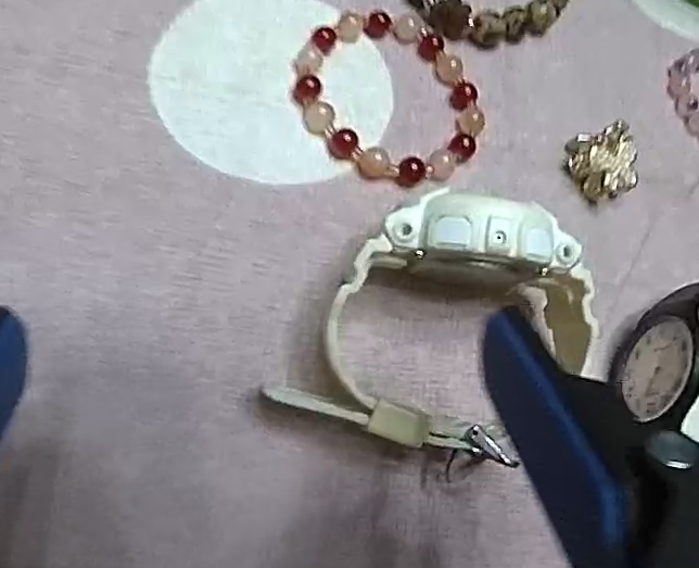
Between the black watch near (655, 369) and the spot at (593, 486), the one that lies farther from the camera is the black watch near (655, 369).
The actual distance between the gold brooch near (602, 158) and the black watch near (655, 369) is close to 0.065 m.
Weighing the spot at (566, 381) against the white watch near (454, 255) for camera distance, the nearer is the spot at (566, 381).
The spot at (537, 343) sits 0.108 m from the camera.
Seen from the camera, the gold brooch near (602, 158) lies at a depth of 0.190 m.
The spot at (130, 127) sits 0.170 m from the camera.
From where the picture was taken, the spot at (117, 444) is about 0.146 m away.
